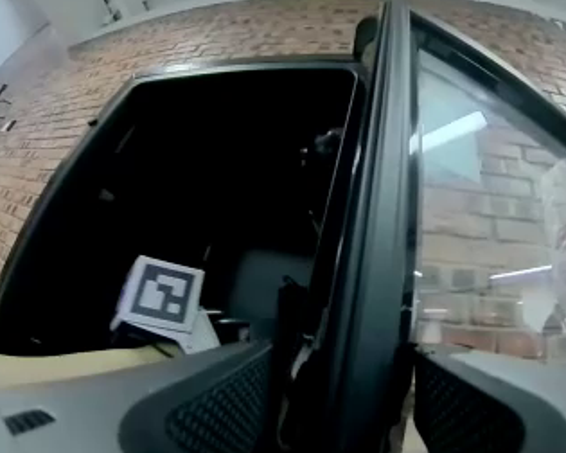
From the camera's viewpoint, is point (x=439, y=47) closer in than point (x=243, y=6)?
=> Yes
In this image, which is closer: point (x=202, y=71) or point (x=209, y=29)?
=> point (x=202, y=71)
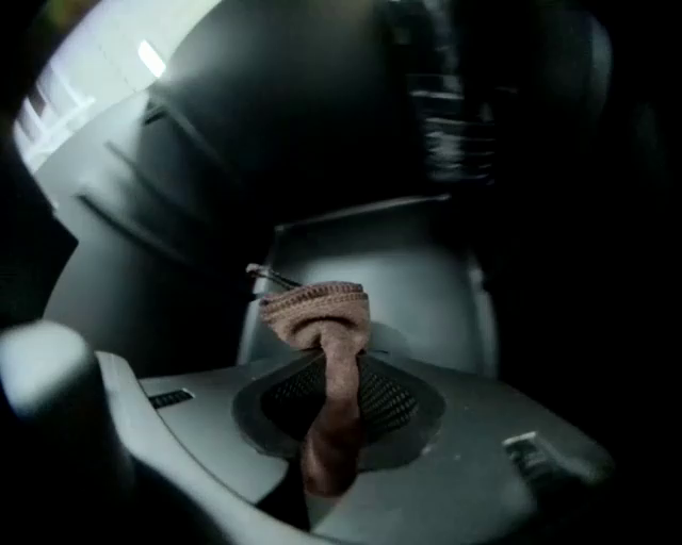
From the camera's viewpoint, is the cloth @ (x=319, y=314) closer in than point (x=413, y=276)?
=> Yes
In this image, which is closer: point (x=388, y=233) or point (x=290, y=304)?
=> point (x=290, y=304)
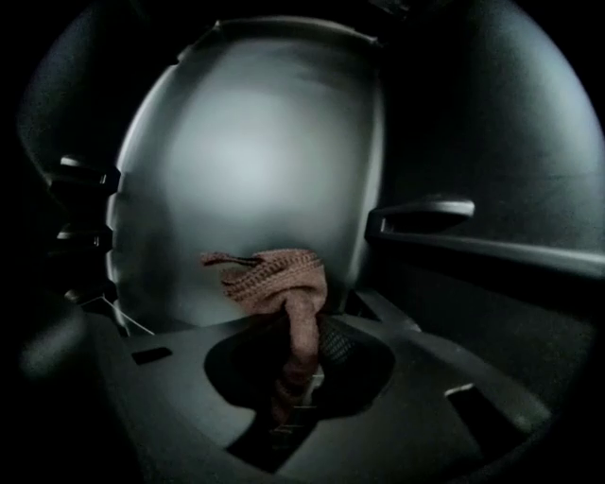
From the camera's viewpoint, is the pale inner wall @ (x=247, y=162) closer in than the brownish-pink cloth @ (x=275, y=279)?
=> No
